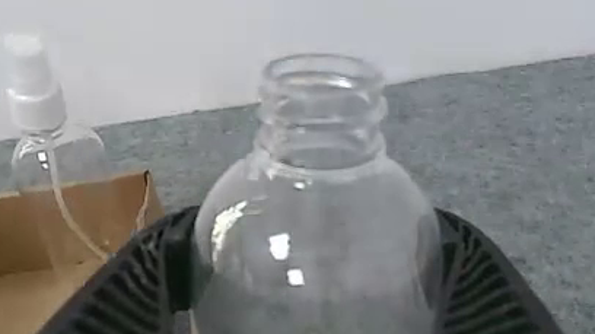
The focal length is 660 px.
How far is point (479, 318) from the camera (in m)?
0.10
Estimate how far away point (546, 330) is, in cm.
9.1
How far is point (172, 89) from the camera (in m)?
0.50
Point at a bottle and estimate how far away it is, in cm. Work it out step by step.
Pixel: (318, 234)
Opposite edges: (194, 247), (439, 247)
Size in pixels = 439 - 194 = 245 px
True size ≈ 4.2 cm
Distance from the camera = focal length × true size / size in pixels = 660 × 4.2 / 245 = 11.3 cm
